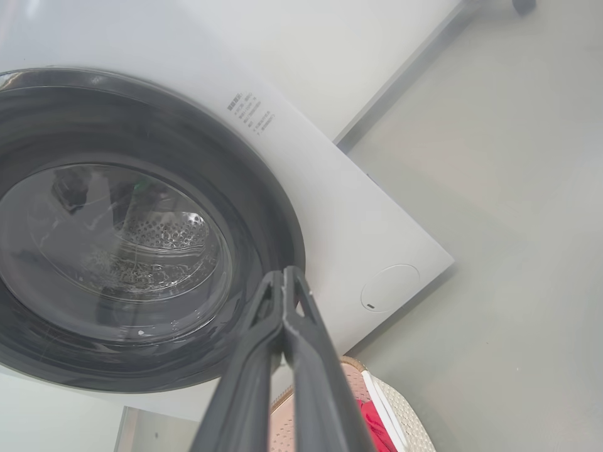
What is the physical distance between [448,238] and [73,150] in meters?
0.58

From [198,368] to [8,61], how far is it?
1.379ft

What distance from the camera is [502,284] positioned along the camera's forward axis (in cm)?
47.0

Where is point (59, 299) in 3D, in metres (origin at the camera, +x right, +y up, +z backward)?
(-0.340, -0.102, -0.403)

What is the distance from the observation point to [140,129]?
0.28 m

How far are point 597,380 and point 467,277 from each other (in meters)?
0.21

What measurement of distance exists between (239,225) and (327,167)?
12.3 centimetres

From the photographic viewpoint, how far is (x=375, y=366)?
1.901 feet

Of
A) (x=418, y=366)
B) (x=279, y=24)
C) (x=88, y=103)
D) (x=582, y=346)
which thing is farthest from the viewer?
(x=279, y=24)

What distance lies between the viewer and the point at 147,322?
1.507 ft

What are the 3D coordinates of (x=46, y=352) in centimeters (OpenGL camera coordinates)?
(-34.1, -16.9, -37.4)

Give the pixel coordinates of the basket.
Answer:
(403, 408)

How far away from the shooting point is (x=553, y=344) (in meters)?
0.39

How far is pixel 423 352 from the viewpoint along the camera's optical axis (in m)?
0.52

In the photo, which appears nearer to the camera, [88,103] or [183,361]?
[88,103]

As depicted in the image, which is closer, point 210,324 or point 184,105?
point 184,105

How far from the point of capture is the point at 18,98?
0.25m

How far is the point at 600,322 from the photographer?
14.19 inches
